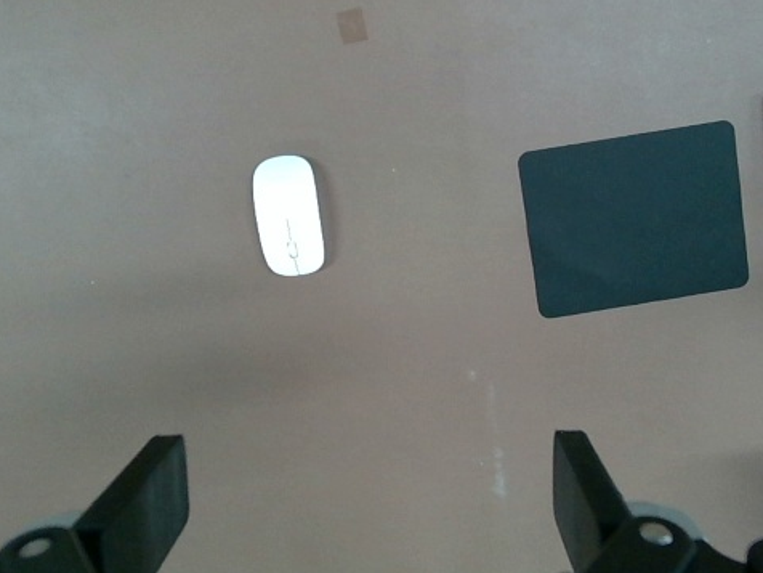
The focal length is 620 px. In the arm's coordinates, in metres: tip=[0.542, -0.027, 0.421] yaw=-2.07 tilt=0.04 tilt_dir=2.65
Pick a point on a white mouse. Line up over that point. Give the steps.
White mouse: pixel (287, 214)
Going straight down, the gripper lands at: (401, 218)
Error right in the picture: about -0.105 m
Error up in the picture: about 0.009 m
Picture right, in the arm's axes = (cos(yaw), sin(yaw)) = (cos(-2.07), sin(-2.07)) = (-0.479, -0.878)
Picture up, in the arm's axes = (-sin(yaw), cos(yaw)) = (0.878, -0.479)
Move = error right * picture right + error up * picture up = -0.105 * (-0.479, -0.878) + 0.009 * (0.878, -0.479) = (0.058, 0.088) m
Target = tip + move = (0.542, -0.027) + (0.058, 0.088) = (0.600, 0.061) m
Length of the move = sqrt(0.058^2 + 0.088^2) = 0.105 m
Lined up to begin with (within 0.02 m)? 0.105 >= 0.02, so no
